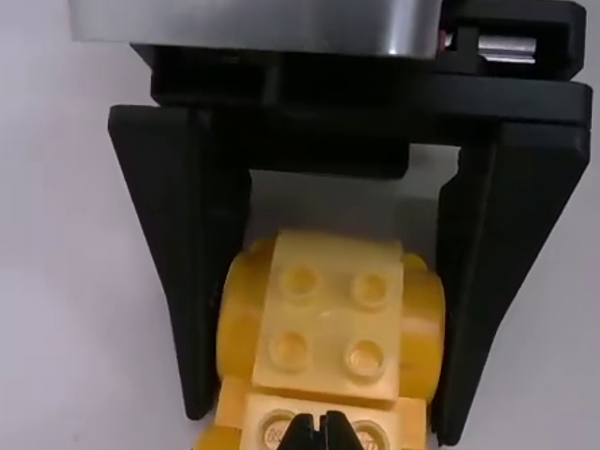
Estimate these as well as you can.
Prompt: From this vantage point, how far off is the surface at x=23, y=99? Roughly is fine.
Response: Approx. 211 mm

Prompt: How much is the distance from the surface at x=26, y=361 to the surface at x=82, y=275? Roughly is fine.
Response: Approx. 30 mm

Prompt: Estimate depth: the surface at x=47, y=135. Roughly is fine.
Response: Approx. 200 mm

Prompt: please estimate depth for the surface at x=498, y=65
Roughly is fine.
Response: Approx. 113 mm

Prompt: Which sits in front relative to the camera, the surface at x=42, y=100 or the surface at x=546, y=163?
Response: The surface at x=546, y=163

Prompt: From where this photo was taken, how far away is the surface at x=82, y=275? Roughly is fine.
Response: Approx. 169 mm

